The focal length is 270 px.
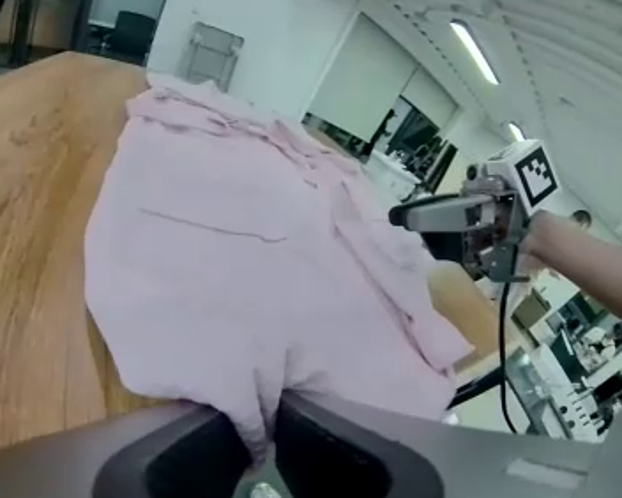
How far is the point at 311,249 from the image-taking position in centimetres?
29.5

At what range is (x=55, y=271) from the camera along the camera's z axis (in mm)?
120

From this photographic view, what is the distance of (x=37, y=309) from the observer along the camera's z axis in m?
0.10

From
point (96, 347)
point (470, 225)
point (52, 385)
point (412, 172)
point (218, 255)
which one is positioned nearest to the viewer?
point (52, 385)

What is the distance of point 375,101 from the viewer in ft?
15.16

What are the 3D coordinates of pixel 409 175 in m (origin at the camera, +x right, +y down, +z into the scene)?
(1.763, -1.296, 4.705)

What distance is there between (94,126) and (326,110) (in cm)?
468.4

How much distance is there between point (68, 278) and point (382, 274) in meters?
0.32

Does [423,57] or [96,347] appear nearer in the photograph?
[96,347]

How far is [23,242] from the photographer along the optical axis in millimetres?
116

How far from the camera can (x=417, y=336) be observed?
0.28m

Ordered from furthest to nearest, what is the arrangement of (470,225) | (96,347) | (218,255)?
(470,225), (218,255), (96,347)

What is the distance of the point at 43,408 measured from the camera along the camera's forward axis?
0.235 feet

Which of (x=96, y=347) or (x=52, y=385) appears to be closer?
(x=52, y=385)

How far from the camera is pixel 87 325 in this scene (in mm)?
113

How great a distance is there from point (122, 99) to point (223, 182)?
1.014 feet

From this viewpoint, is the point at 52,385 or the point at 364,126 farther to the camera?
the point at 364,126

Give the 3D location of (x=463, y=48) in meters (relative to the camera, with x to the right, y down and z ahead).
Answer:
(2.405, -2.962, 3.354)

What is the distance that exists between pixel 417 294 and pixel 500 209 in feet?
0.47

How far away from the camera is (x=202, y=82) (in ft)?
9.67

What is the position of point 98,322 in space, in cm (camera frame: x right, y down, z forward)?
(-11.7, 4.1, 11.6)

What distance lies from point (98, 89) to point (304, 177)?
435 millimetres

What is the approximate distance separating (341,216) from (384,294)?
0.458ft
